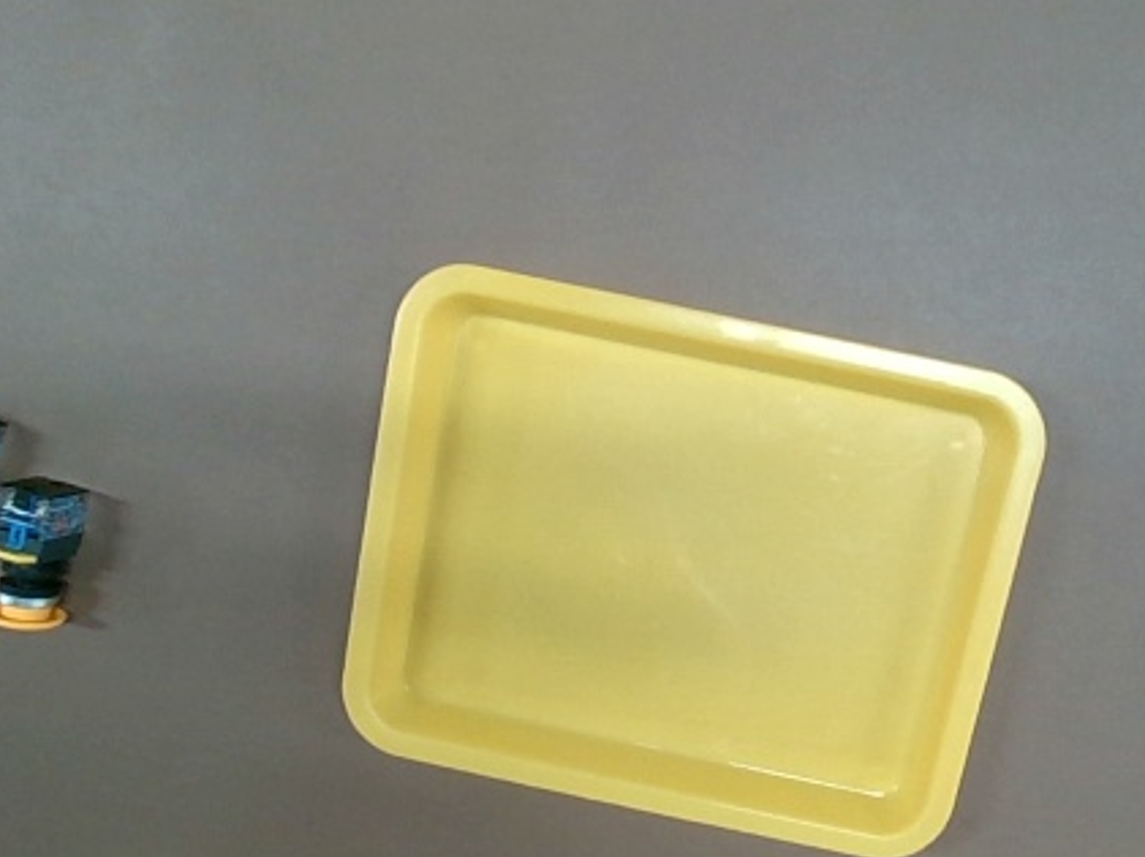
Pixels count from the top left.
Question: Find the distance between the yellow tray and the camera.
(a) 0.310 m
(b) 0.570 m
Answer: b

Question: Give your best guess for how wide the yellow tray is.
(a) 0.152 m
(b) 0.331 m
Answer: b

